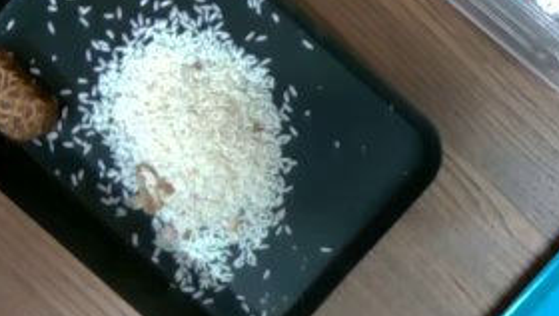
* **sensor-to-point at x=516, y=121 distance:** 36 cm
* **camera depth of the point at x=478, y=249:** 37 cm
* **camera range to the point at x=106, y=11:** 41 cm
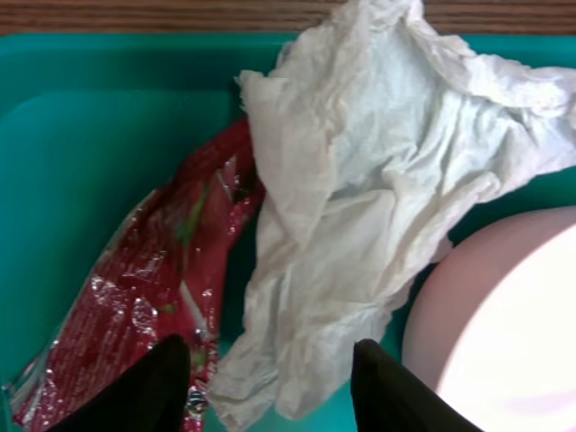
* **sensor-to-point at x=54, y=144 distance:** 13 cm
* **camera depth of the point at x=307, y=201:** 10 cm
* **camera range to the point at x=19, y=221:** 13 cm
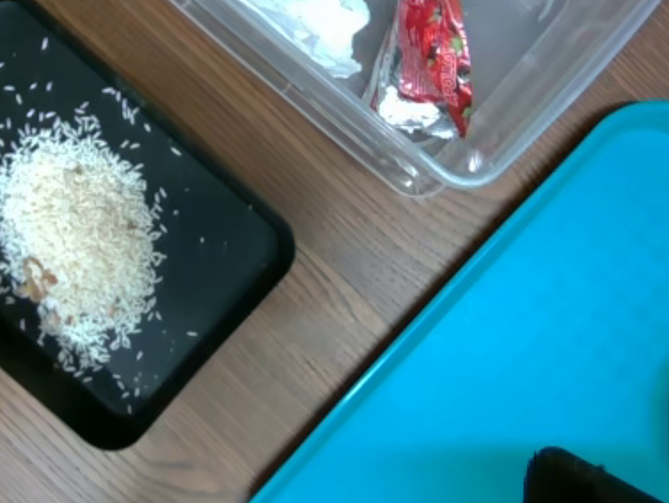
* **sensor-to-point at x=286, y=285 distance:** 38 cm
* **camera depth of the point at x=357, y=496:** 39 cm
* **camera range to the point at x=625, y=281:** 40 cm
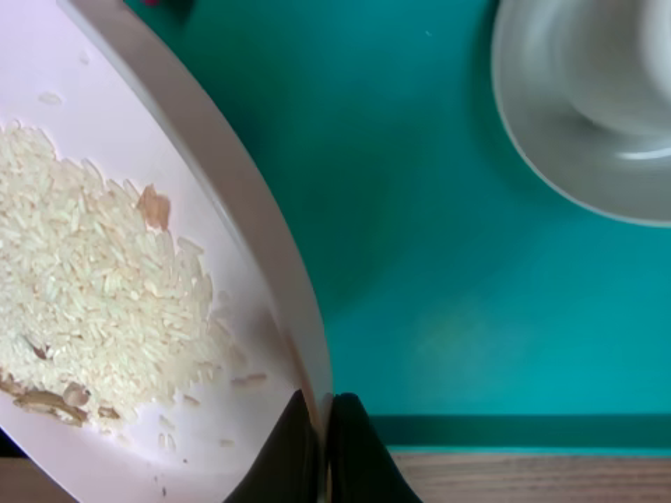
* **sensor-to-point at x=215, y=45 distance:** 22 cm
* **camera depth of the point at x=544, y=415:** 25 cm
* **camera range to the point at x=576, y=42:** 15 cm
